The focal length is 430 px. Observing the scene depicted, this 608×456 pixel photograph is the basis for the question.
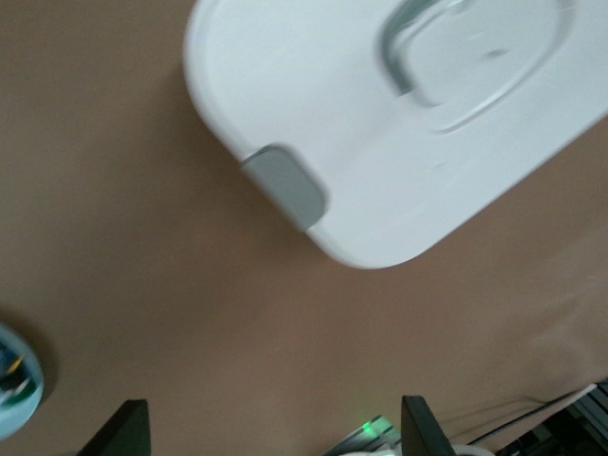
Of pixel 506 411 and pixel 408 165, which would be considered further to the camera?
pixel 506 411

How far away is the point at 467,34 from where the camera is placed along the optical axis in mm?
272

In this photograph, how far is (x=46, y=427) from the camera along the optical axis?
51.9 centimetres

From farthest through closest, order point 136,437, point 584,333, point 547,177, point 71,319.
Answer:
point 584,333, point 547,177, point 71,319, point 136,437

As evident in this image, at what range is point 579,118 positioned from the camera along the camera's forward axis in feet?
1.006

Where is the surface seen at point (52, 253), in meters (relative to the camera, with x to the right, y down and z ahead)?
(-0.256, 0.027, 0.432)

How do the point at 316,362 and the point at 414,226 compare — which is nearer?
the point at 414,226

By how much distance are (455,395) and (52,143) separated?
2.048 feet

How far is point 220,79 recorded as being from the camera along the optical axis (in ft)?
0.843

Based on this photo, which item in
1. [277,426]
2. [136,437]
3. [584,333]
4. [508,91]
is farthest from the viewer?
[584,333]

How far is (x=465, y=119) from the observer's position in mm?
293

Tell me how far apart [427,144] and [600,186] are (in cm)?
37.5

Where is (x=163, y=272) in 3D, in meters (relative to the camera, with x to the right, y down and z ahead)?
(-0.154, 0.049, 0.465)

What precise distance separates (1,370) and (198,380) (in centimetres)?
21.2

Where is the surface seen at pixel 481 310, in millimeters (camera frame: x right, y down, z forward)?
(244, 113, 580)

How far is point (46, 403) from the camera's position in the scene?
0.503 m

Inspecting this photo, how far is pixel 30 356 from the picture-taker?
0.456m

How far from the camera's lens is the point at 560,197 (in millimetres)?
530

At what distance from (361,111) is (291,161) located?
5.6cm

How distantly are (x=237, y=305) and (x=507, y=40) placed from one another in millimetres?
373

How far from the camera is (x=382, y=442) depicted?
2.136ft

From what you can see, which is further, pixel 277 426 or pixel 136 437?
pixel 277 426

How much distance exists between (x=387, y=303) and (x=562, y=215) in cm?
25.1
